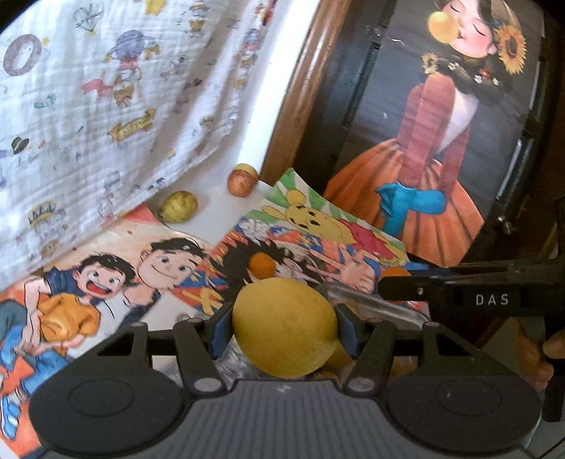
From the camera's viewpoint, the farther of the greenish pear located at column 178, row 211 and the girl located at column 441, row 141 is the girl.
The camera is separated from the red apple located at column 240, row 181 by 56cm.
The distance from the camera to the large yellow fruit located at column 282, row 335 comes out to 12cm.
